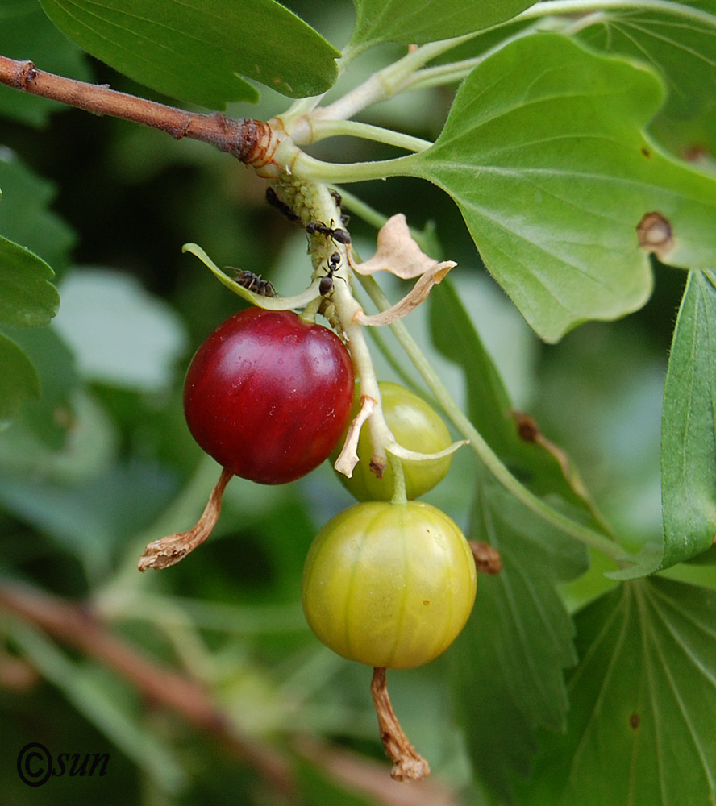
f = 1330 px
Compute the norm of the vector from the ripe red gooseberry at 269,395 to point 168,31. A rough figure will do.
The straight-line distance between the ripe red gooseberry at 269,395 and point 168,31 is 2 centimetres.
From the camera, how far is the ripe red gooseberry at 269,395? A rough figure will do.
The ripe red gooseberry at 269,395 has a depth from the camera of 8 centimetres.
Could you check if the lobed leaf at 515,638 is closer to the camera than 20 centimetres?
Yep
